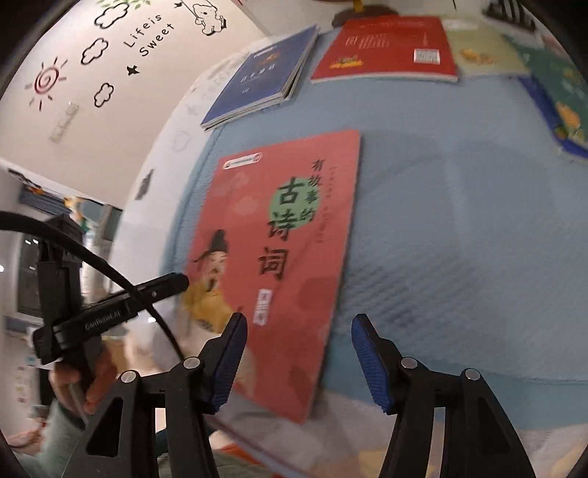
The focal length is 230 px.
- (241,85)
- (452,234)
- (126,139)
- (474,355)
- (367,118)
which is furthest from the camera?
(126,139)

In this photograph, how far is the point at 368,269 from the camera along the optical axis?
146 mm

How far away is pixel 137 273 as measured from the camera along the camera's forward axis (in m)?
0.327

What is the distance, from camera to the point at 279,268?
0.177 metres

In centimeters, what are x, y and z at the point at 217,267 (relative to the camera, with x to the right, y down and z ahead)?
(-7.6, 1.0, 21.2)

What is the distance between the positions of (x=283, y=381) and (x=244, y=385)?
0.040 meters

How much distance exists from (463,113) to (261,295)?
0.782ft

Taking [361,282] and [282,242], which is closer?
[361,282]

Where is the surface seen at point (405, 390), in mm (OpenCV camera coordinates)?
(36, 45, 60)

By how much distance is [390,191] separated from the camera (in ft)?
0.491

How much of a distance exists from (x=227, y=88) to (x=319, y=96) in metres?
0.218

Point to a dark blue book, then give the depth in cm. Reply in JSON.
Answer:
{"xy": [263, 75], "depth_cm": 26.2}

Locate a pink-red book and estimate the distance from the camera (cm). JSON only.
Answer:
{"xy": [279, 253], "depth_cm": 18.0}

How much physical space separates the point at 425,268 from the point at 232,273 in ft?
0.515

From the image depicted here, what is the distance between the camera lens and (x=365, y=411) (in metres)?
0.122

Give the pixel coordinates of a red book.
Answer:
(389, 48)

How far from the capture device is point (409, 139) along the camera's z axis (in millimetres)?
149

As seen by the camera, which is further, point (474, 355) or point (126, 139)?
point (126, 139)

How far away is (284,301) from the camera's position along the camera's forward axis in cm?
16.8

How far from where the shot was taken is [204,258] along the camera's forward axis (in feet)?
0.742
